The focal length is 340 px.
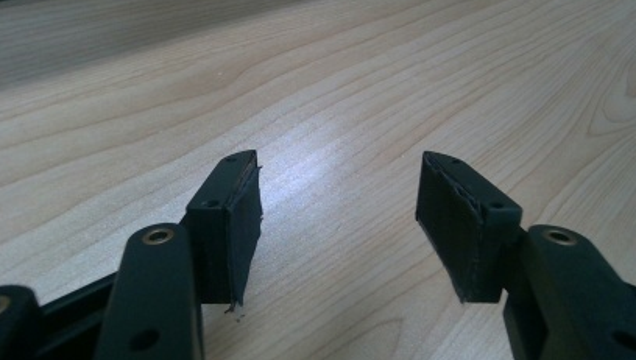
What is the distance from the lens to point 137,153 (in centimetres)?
12.9

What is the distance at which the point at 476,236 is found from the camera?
77 millimetres

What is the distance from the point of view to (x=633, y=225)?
0.185 m

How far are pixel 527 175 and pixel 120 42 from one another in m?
0.209

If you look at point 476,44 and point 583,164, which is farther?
point 476,44

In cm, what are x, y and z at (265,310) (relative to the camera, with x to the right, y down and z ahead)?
(-1.8, 4.6, 11.7)

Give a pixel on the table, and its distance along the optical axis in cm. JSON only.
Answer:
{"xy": [315, 162], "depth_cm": 14.8}

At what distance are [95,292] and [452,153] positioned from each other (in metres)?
0.159

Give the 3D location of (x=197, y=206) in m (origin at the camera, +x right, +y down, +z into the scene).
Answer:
(-0.027, 0.006, 0.075)

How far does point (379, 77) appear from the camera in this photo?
182mm

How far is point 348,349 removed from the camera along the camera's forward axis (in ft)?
0.389

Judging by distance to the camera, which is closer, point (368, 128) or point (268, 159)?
point (268, 159)

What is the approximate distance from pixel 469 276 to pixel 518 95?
172 millimetres

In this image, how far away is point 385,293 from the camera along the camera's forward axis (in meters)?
0.131

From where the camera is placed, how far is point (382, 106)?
17.3 cm

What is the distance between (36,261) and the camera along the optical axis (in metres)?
0.105

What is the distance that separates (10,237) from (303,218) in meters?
0.096
